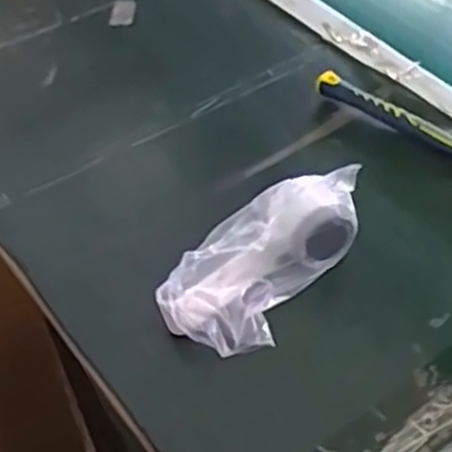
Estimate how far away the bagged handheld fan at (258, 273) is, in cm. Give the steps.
Edge pixels: (357, 164), (212, 349)
True size ≈ 18.2 cm
Size in the image = sqrt((357 - 212)^2 + (349 - 164)^2) = 235 px
Focal length ≈ 760 px
Depth = focal length * true size / size in the image = 760 * 18.2 / 235 = 58.9 cm
